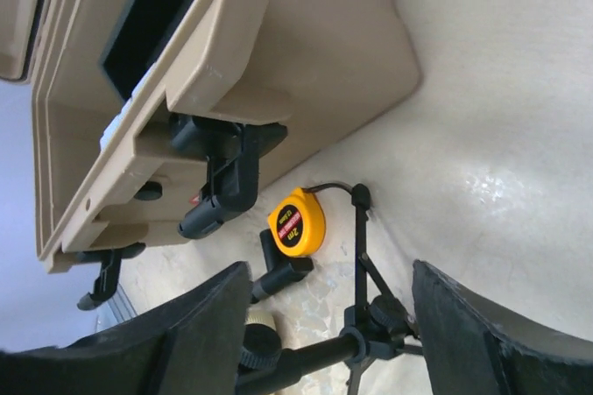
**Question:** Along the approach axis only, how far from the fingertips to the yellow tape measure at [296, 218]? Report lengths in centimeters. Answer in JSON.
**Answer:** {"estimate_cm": 15.5}

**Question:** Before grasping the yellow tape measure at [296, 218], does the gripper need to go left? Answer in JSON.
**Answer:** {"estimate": true}

